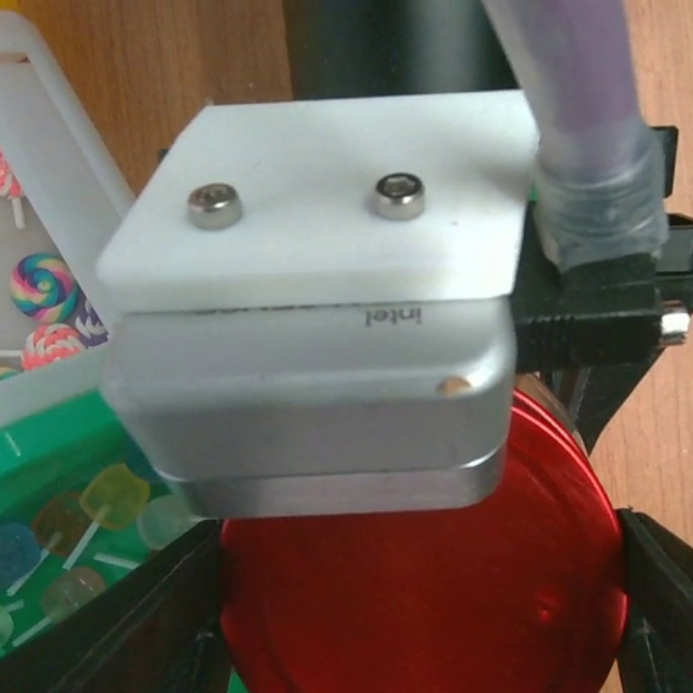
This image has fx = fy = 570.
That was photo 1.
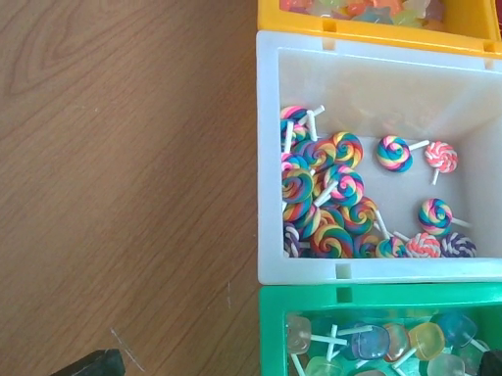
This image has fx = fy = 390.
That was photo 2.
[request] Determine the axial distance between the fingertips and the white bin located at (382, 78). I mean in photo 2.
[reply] 15.2 centimetres
